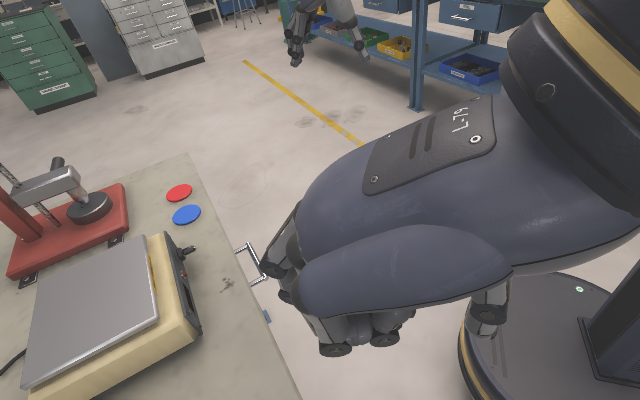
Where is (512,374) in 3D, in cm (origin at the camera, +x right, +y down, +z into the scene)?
(53.6, 48.6, 90.5)

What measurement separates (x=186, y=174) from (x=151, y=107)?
3.216 metres

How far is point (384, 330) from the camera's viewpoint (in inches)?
5.00

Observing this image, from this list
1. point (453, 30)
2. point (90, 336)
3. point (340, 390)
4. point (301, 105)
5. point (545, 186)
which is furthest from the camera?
point (453, 30)

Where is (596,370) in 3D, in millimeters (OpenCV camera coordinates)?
(745, 459, 876)

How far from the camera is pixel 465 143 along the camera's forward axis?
8.3 centimetres

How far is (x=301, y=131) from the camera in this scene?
8.593 ft

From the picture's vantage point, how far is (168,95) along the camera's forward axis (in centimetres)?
369.9

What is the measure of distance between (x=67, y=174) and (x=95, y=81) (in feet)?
16.436

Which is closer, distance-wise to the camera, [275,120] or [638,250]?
[638,250]

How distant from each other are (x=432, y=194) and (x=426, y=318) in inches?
54.88

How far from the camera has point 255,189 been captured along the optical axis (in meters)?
2.145

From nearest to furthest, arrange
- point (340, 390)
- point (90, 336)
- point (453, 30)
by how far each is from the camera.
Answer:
point (90, 336), point (340, 390), point (453, 30)

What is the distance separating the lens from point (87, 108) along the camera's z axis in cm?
379.2

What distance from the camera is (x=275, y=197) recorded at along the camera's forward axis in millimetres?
2052

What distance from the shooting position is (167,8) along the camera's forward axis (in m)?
3.892

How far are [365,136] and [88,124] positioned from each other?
9.746 ft

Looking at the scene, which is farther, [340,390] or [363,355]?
[363,355]

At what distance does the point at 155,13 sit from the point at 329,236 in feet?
15.697

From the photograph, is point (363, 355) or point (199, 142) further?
point (199, 142)

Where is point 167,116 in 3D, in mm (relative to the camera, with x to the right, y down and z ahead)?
(-1529, -837, 3261)

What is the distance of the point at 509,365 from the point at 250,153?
81.52 inches

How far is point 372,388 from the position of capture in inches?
45.97
